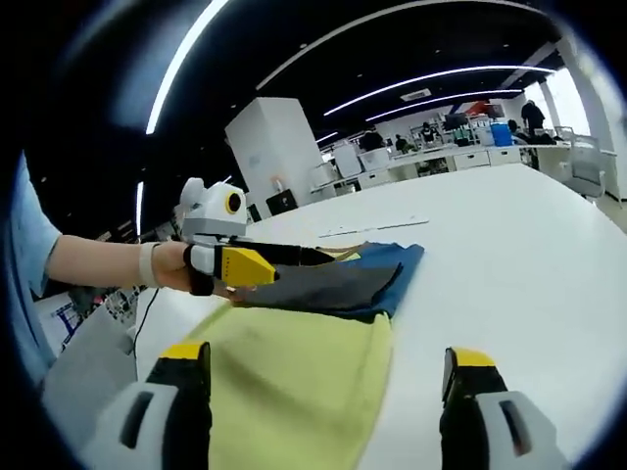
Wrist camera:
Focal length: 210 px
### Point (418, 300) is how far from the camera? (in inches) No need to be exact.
8 in or so.

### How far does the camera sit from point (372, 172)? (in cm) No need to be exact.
Depth: 219 cm.

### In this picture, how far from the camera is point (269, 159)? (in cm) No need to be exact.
That's 278 cm.

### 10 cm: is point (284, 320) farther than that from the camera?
yes

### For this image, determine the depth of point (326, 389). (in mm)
Approximately 149 mm.

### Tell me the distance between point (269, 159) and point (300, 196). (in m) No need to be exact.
I get 0.75 m.

